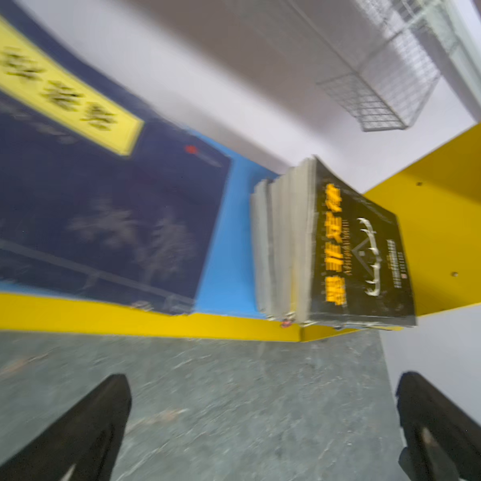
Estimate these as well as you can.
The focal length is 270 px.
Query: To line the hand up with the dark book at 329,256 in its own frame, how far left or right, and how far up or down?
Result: right: 7.4 cm, then down: 4.7 cm
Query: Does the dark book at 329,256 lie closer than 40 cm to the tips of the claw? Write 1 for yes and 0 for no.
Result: 1
